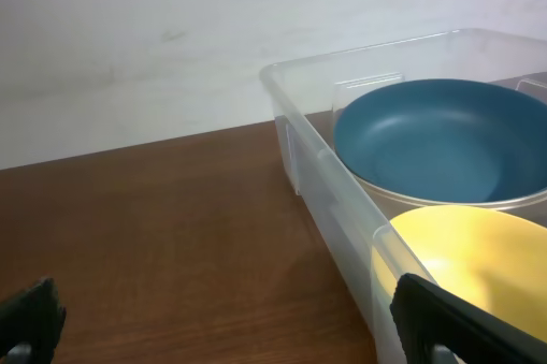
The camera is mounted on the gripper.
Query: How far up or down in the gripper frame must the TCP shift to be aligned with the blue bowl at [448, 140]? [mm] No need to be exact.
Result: 68 millimetres down
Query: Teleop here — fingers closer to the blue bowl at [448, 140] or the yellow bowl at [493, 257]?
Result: the yellow bowl
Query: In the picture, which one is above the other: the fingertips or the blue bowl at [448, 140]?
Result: the blue bowl at [448, 140]
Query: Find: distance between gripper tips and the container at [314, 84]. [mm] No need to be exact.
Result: about 388 millimetres
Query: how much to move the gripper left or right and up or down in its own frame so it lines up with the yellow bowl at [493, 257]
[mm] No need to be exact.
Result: 187 millimetres right, then 90 millimetres down
